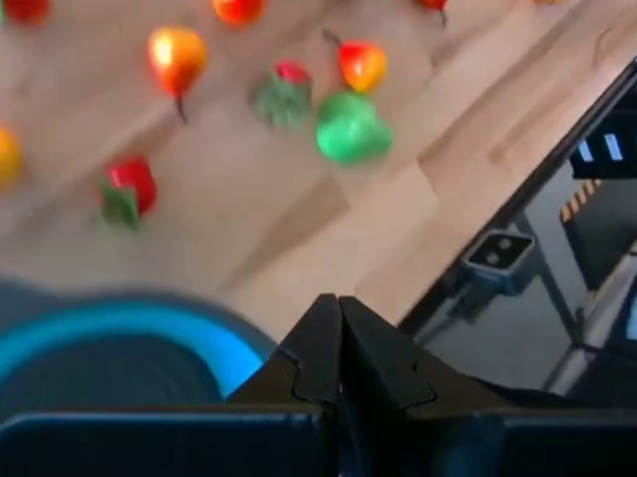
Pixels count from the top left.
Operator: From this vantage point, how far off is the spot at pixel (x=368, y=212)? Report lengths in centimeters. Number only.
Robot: 33.1
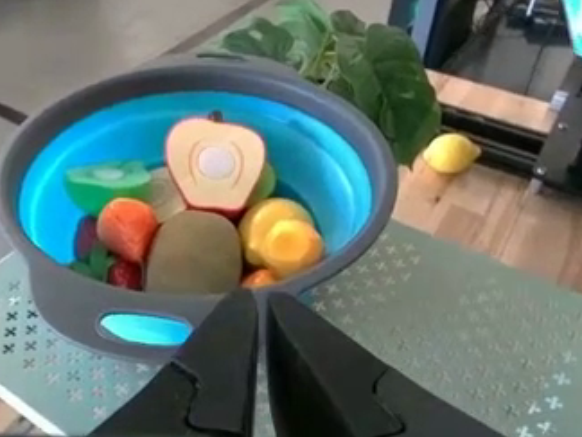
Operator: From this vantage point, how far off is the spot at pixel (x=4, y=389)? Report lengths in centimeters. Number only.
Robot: 26.9
